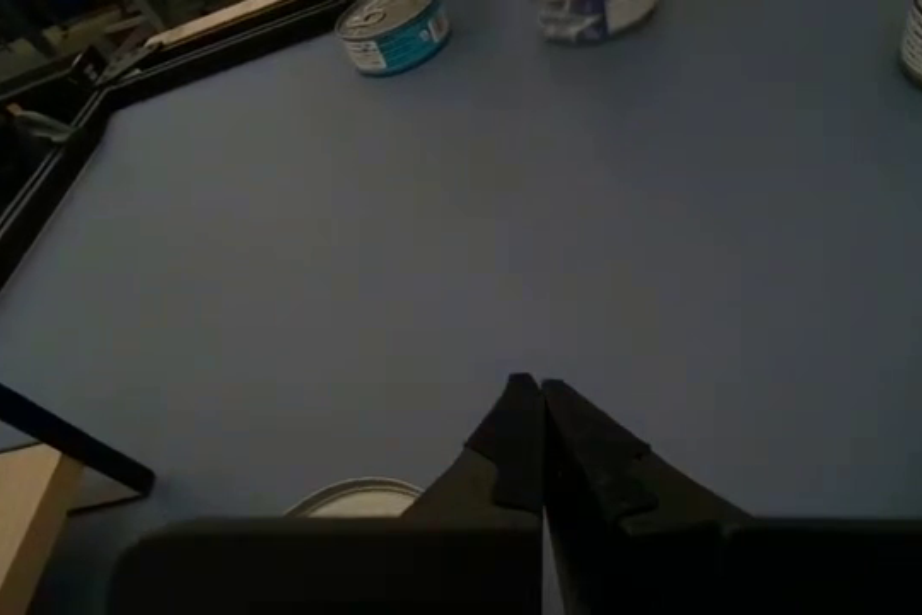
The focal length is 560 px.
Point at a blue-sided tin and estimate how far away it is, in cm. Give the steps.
Location: (390, 31)
Edge pixels: (340, 38), (446, 38)
Apparent span = 446 - 340 = 106 px
Actual span ≈ 7.9 cm
Distance from the camera = focal length · actual span / apparent span = 560 · 7.9 / 106 = 41.7 cm
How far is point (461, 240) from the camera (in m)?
0.286
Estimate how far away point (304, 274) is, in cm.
30.6
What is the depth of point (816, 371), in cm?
19.3
